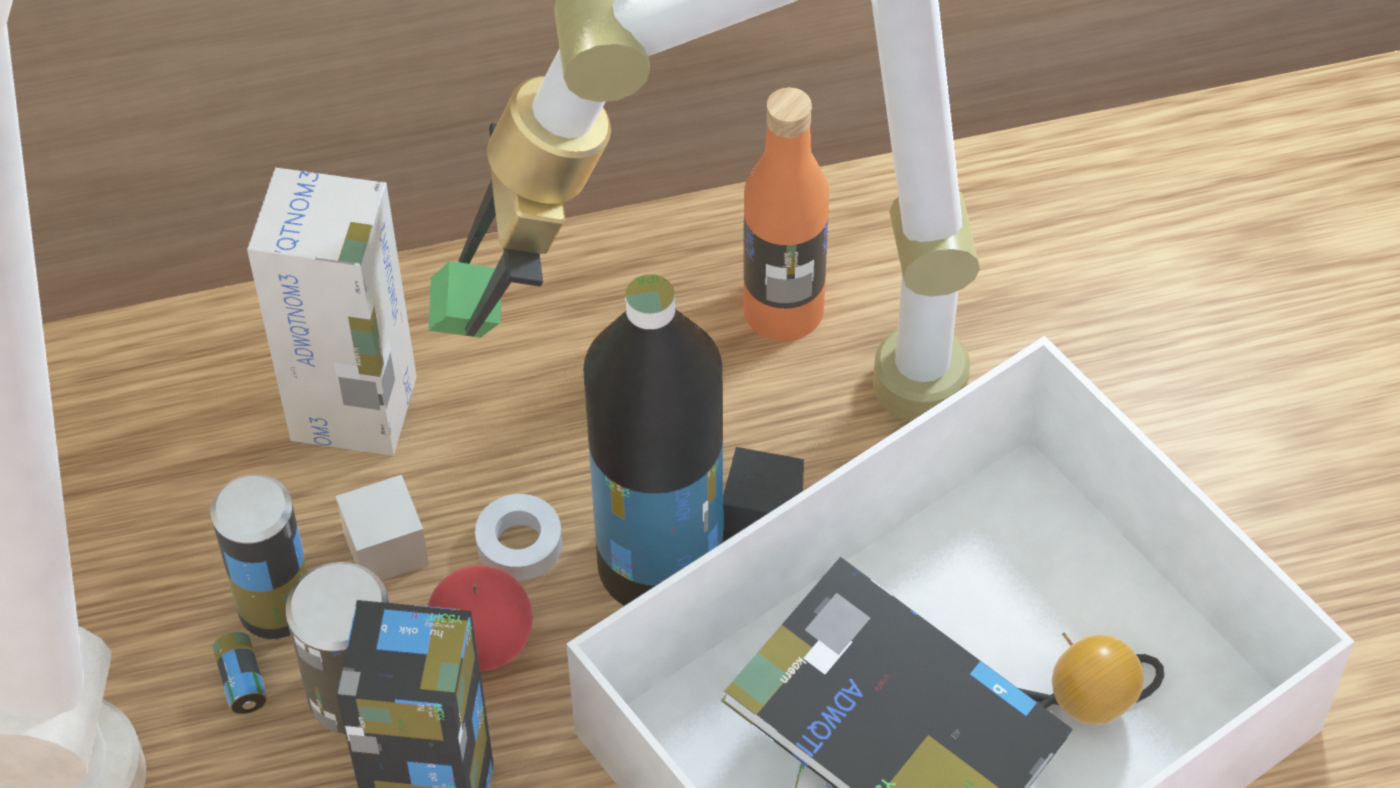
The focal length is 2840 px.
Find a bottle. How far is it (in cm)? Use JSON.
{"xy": [653, 441], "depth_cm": 178.0}
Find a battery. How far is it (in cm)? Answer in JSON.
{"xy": [240, 673], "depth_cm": 190.5}
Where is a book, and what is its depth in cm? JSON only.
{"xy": [889, 697], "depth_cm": 182.5}
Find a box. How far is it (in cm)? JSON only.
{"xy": [414, 698], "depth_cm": 169.3}
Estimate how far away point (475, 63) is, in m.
2.108
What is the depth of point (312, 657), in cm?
182.4
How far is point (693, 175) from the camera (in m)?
2.279
